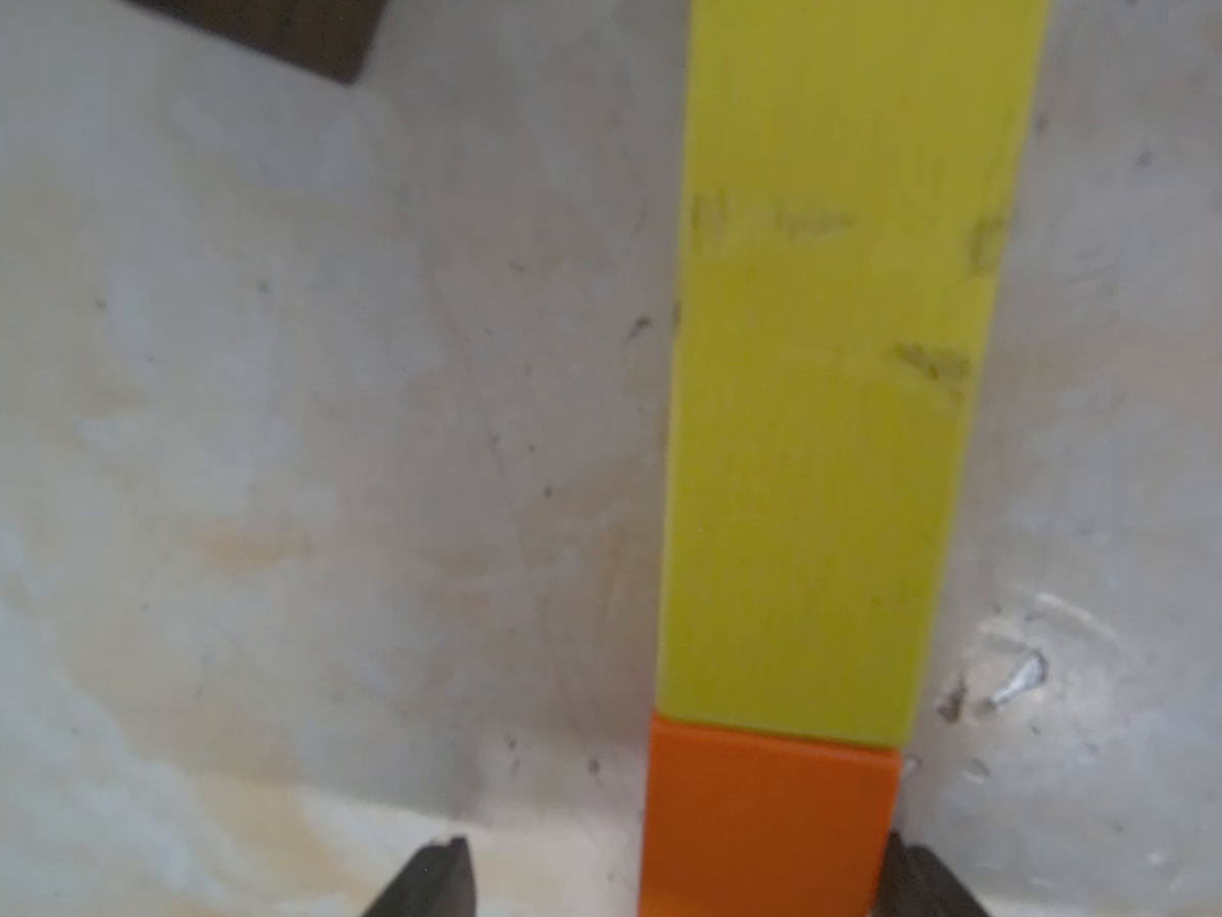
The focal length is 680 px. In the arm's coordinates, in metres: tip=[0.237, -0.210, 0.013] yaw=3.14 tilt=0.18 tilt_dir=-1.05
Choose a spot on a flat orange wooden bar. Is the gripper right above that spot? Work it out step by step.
Flat orange wooden bar: pixel (762, 850)
Going straight down, the gripper lands at: (654, 867)
Offset right in the picture ≈ 0.014 m
Offset up in the picture ≈ 0.014 m
Picture right, in the arm's axes = (cos(yaw), sin(yaw)) = (cos(3.14), sin(3.14)) = (-1.000, 0.002)
Picture up, in the arm's axes = (-sin(yaw), cos(yaw)) = (-0.002, -1.000)
Move = offset right × picture right + offset up × picture up = 0.014 × (-1.000, 0.002) + 0.014 × (-0.002, -1.000) = (-0.014, -0.014) m
Goal = tip + move = (0.237, -0.210) + (-0.014, -0.014) = (0.223, -0.224) m
Length of the move = √((-0.014)² + (-0.014)²) = 0.01980 m
Lined up (within 0.02 m)? 0.01980 < 0.02, so yes
